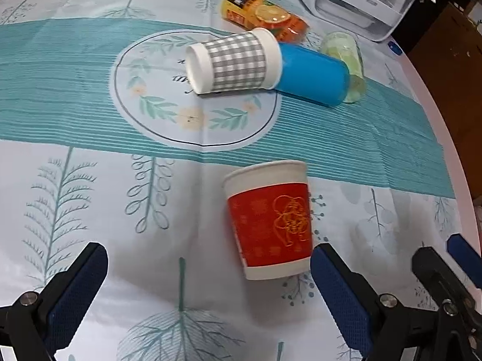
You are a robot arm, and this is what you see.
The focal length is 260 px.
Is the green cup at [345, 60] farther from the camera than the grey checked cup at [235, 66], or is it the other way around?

the green cup

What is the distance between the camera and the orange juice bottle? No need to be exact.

12 inches

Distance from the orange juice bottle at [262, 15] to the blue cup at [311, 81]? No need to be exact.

5 inches

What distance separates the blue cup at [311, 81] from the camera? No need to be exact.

10 inches

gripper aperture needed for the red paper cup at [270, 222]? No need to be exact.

2 inches

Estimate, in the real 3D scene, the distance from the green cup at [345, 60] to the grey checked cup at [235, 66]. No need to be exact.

7 inches

